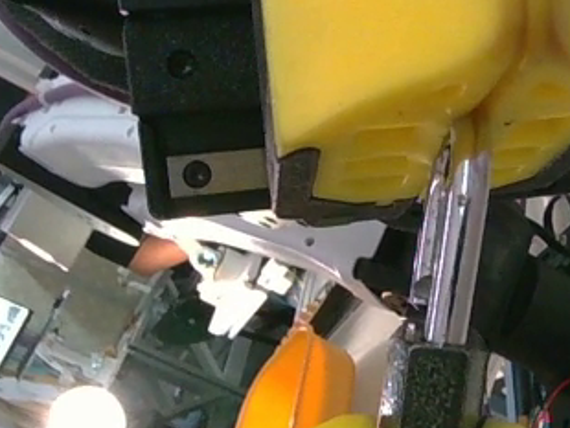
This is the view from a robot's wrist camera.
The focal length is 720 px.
Check if the point at x=135, y=199 is closer to camera than the point at x=328, y=22. Return a boolean. False
Tell me the distance from the viewpoint to the black padlock located at x=429, y=394. Answer in cm. 7.9
What's the distance to the point at x=83, y=35 from the camera position, in cm? 22.4
